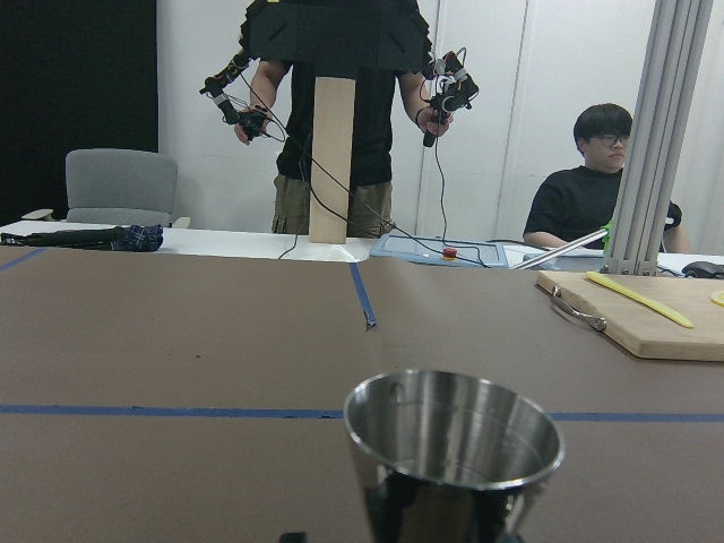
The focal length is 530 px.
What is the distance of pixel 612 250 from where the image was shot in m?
0.736

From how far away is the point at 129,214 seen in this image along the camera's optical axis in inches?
86.89

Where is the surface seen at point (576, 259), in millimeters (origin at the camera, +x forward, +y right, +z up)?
(1213, 493, 34)

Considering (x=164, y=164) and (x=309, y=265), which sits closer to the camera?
(x=309, y=265)

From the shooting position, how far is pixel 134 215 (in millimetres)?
2205

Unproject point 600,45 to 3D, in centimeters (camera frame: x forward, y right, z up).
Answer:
(257.5, 116.6, 112.3)

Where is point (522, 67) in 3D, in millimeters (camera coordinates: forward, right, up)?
(2550, 773, 1005)

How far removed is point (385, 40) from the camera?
1.215 m

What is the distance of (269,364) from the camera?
402mm

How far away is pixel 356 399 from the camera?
0.125 meters

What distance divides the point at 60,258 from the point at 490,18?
2385mm

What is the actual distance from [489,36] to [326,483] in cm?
262.0

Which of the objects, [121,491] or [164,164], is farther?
[164,164]

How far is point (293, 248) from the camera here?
119.8cm

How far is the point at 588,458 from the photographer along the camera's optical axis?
0.310 metres

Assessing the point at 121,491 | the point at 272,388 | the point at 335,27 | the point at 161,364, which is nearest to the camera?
the point at 121,491

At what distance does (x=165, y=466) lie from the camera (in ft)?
0.905

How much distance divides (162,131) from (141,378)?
2.363 meters

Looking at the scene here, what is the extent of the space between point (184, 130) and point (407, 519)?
8.615ft

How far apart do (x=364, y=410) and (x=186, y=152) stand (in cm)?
259.7

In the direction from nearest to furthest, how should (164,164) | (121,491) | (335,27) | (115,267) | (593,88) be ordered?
(121,491) → (115,267) → (335,27) → (164,164) → (593,88)

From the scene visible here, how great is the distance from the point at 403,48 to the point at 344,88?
16.4 centimetres

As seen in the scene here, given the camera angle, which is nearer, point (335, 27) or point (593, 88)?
point (335, 27)
